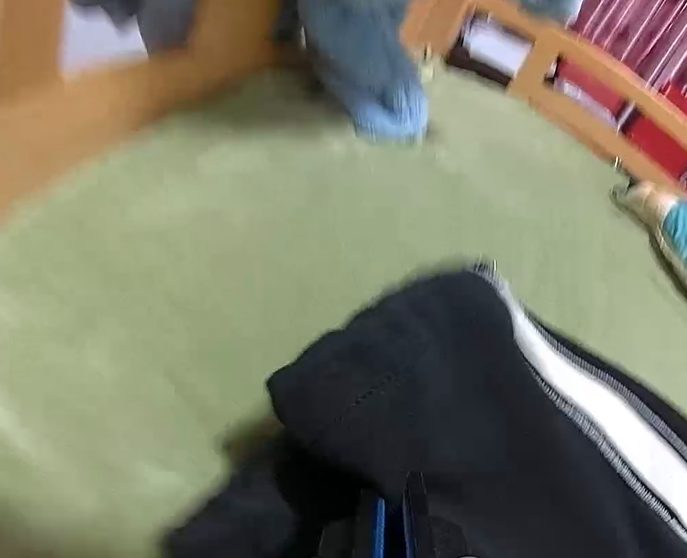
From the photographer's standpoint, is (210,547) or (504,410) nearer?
(210,547)

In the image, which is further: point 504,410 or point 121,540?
point 504,410

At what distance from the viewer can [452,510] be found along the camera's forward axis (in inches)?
5.05

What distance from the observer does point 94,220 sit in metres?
0.202

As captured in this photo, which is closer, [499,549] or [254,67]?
[499,549]

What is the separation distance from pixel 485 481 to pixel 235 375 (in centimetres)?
10.7

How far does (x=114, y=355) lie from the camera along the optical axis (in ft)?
0.492

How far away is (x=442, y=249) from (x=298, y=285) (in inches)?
4.96

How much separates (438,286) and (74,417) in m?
0.169

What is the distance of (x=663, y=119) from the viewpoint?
2.432ft

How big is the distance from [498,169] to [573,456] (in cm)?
42.0

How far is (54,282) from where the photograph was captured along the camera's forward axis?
0.163 meters

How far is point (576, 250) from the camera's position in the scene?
1.357 feet

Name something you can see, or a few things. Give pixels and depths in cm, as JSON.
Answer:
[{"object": "wooden bed rail", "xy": [638, 98], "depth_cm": 75.3}, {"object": "black pants", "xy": [465, 395], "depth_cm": 16.4}, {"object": "green blanket", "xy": [120, 284], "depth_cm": 17.8}, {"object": "light blue plush toy", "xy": [389, 36], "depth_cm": 40.7}]

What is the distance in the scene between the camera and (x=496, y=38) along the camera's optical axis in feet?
5.187

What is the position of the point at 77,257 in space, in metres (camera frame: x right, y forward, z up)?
(-0.129, 0.179, 0.018)

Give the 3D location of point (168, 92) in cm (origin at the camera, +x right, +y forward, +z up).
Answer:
(-14.9, 31.7, 16.5)

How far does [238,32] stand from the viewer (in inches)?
14.07
